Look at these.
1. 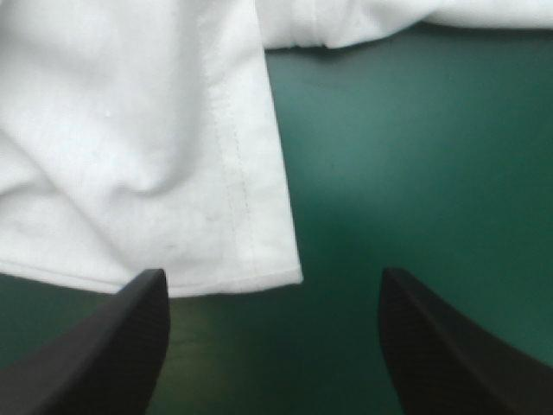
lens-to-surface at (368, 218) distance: 16.2 centimeters.
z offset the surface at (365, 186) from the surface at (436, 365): 7.6 centimeters.
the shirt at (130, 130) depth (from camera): 14.7 centimeters.
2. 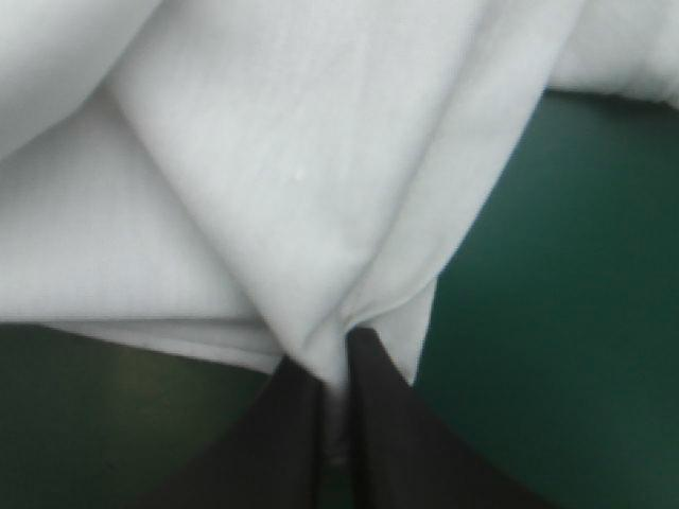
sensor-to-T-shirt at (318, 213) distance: 10.1 centimeters.
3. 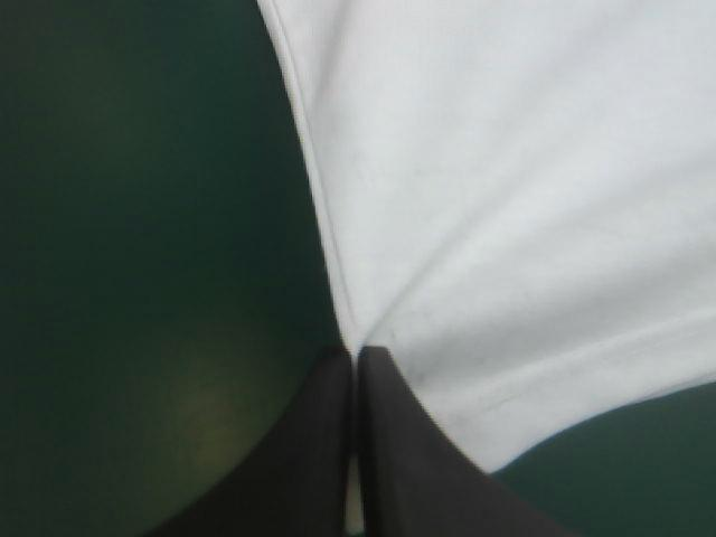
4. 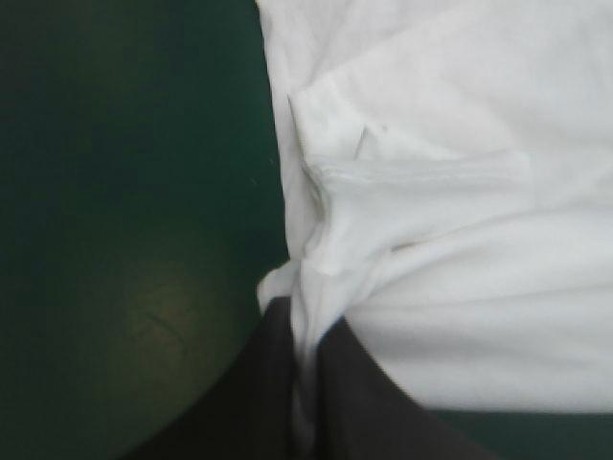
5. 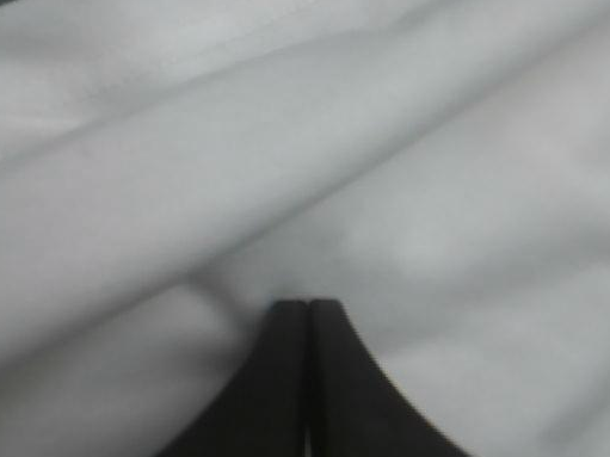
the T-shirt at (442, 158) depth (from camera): 14.2 centimeters.
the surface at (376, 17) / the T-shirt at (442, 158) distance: 3.7 centimeters.
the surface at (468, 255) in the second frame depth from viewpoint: 12.7 centimeters.
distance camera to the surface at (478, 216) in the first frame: 16.3 centimeters.
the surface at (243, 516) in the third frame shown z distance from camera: 6.1 centimeters.
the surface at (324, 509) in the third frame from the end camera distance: 6.4 centimeters.
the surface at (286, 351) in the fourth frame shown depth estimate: 9.1 centimeters.
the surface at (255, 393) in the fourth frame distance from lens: 7.5 centimeters.
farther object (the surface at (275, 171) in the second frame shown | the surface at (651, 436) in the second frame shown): The surface at (651, 436) in the second frame shown.
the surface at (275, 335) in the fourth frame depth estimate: 9.4 centimeters.
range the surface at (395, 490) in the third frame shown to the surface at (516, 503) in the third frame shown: 1.4 centimeters.
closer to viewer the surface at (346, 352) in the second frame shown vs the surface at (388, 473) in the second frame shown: The surface at (388, 473) in the second frame shown.
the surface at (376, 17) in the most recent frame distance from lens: 13.6 centimeters.
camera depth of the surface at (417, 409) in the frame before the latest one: 7.1 centimeters.
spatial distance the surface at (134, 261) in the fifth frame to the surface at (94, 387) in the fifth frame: 2.8 centimeters.
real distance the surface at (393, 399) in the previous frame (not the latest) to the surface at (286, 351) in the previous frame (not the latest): 2.4 centimeters.
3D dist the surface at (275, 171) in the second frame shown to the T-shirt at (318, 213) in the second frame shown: 1.2 centimeters.
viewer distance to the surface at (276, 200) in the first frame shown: 15.4 centimeters.
